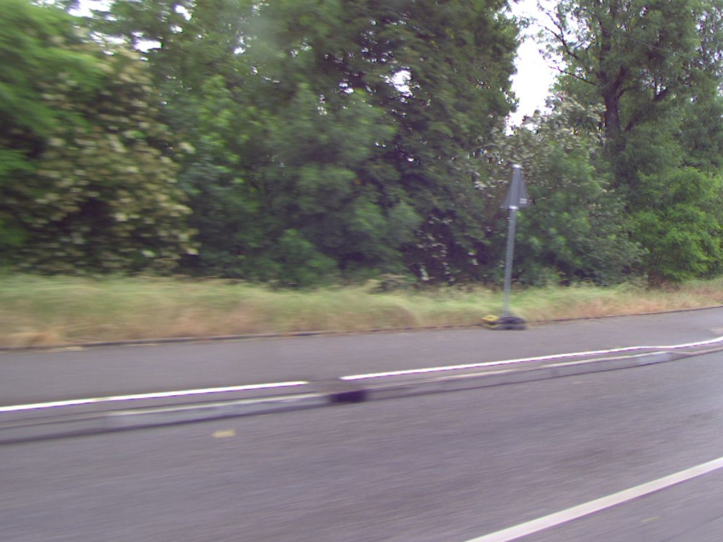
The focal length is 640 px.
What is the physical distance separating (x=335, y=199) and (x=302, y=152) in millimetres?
1313

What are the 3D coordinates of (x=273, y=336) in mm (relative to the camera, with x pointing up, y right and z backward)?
(-911, -1230, -9453)

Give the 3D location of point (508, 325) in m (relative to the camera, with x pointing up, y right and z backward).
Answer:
(-0.97, 2.70, -11.49)

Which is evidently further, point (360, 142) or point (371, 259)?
point (371, 259)

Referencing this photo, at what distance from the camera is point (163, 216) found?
44.2 feet

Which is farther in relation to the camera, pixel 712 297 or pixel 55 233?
pixel 712 297

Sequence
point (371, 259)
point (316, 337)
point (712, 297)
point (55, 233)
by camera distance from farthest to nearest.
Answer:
point (712, 297) > point (371, 259) > point (55, 233) > point (316, 337)

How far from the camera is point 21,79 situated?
10995mm

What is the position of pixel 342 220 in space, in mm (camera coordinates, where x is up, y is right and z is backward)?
(1168, -409, -15569)

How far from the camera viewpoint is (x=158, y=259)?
13.3 m

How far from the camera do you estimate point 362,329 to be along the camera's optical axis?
1027 cm

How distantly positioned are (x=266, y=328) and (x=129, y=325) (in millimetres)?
1831

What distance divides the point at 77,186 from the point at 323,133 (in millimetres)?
4742

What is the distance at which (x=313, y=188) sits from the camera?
14.0 m

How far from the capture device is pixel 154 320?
920 centimetres

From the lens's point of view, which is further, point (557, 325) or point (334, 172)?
point (334, 172)

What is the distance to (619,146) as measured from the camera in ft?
89.6

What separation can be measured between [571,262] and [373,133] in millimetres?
7584

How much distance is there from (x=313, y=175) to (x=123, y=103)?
3.95m

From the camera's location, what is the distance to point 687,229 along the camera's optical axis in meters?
24.4

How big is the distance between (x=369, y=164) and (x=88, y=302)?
7.65m

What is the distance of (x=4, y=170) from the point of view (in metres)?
12.0

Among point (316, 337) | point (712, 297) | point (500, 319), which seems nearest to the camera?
point (316, 337)
